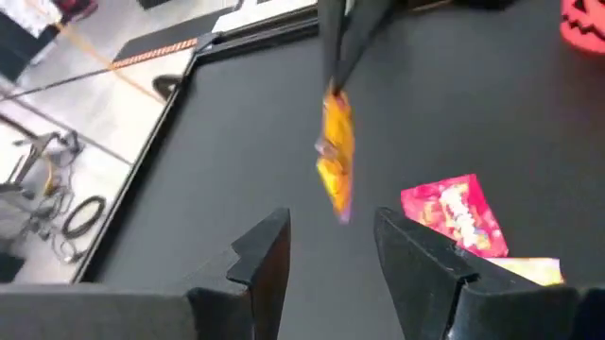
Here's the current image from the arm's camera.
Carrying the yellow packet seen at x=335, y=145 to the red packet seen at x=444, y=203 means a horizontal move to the right in the frame.
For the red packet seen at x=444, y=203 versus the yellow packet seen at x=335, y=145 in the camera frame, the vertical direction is down.
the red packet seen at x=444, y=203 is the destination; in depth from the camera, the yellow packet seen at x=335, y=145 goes farther
